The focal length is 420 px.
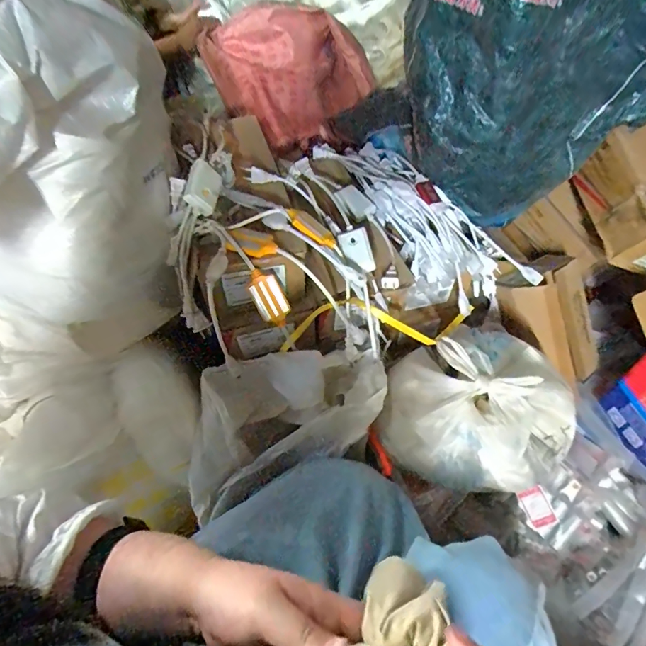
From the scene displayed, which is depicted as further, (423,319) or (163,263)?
(423,319)

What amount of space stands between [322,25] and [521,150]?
1.948 ft

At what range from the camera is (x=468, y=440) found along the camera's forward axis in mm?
601

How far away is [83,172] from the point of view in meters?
0.472

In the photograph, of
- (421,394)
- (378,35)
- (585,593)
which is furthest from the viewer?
(378,35)

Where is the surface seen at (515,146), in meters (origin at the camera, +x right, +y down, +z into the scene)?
(0.342, -0.313, 0.745)

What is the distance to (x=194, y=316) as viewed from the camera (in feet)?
1.933

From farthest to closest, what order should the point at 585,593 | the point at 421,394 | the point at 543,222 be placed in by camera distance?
the point at 543,222
the point at 585,593
the point at 421,394

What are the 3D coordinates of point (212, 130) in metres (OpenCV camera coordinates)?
(-0.222, -0.385, 0.838)

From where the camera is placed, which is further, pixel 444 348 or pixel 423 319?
pixel 423 319

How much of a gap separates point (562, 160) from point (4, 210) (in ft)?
2.957

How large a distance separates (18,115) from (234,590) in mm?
499

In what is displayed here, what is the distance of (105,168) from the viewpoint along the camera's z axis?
0.473 m

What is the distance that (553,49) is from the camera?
650mm

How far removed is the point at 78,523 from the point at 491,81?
0.787m

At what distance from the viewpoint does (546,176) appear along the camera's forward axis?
0.823 m

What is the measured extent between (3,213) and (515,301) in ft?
2.784

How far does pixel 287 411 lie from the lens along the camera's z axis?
2.254 feet

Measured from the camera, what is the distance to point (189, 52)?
1492 millimetres

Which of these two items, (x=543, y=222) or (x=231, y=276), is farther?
(x=543, y=222)

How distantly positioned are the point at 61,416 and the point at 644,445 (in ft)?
3.320

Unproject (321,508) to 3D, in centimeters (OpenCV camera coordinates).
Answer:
(-0.1, 23.6, 53.3)

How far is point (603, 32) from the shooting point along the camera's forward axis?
0.656 meters
